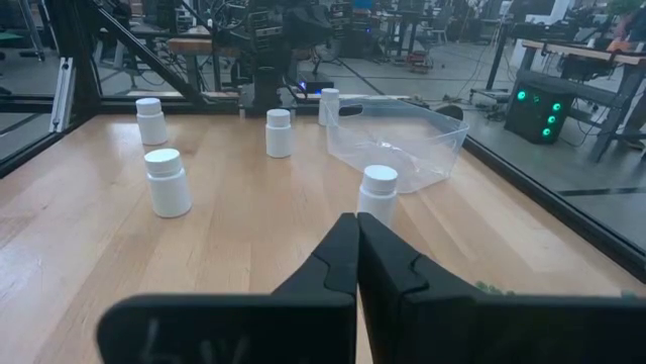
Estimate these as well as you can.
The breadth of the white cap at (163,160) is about 34mm.
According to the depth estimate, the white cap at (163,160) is 340mm from the camera.
